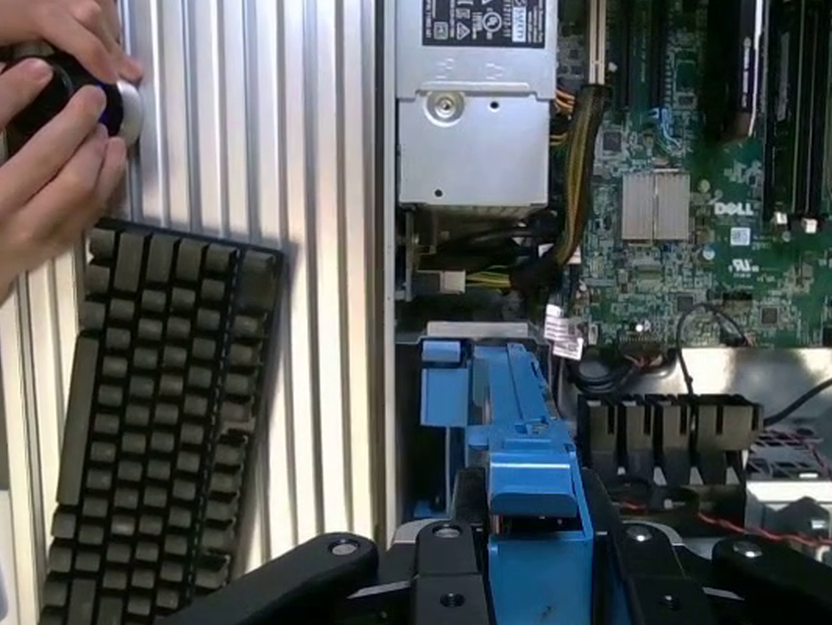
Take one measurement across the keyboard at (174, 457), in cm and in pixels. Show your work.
Physical span ≈ 12.2 cm
Opposite edges: (63, 443), (249, 467)
Apparent span = √((249 - 63)² + (467 - 443)²) = 188 px
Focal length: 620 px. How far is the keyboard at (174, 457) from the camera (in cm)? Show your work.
Depth = focal length · physical span / apparent span = 620 · 12.2 / 188 = 40.2 cm
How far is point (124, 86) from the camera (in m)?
0.404
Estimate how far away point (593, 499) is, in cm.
12.8
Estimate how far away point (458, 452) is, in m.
0.307
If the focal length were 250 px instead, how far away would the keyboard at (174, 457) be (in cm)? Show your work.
Depth = focal length · physical span / apparent span = 250 · 12.2 / 188 = 16.2 cm
